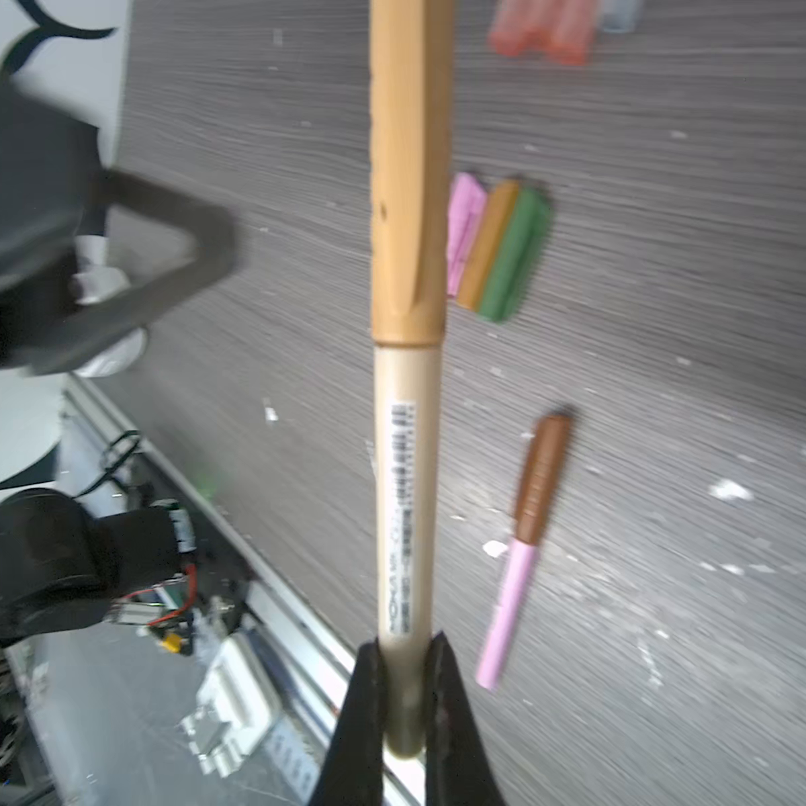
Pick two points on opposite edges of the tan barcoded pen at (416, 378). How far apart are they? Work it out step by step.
Actual size ~ 1.1 cm
Edges: (375, 378), (440, 378)
Apparent size = 440 - 375 = 65 px
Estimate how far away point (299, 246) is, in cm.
31.2
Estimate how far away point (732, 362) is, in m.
0.171
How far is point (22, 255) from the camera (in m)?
0.071
